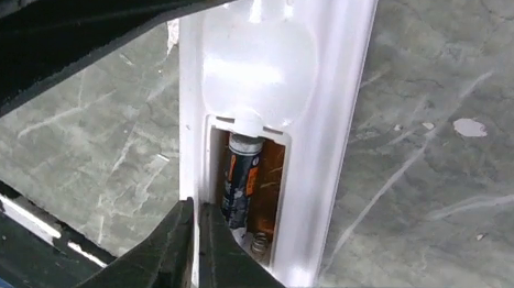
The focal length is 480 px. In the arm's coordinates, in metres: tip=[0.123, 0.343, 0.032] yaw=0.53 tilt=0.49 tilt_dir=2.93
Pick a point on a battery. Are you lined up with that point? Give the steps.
Battery: at (245, 146)
Spot straight below the gripper: (220, 174)
Gap right in the image ≈ 0.015 m
Gap up in the image ≈ 0.025 m
Image right, in the arm's axes = (cos(yaw), sin(yaw)) = (cos(0.53), sin(0.53)) = (0.863, 0.506)
Image up, in the arm's axes = (-sin(yaw), cos(yaw)) = (-0.506, 0.863)
Move = gap right · image right + gap up · image up = 0.015 · (0.863, 0.506) + 0.025 · (-0.506, 0.863) = (0.000, 0.029) m
New position = tip + move = (0.123, 0.343) + (0.000, 0.029) = (0.123, 0.372) m
Length of the move = √(0.000² + 0.029²) = 0.029 m
Lined up (within 0.02 m)? 0.029 ≥ 0.02, so no
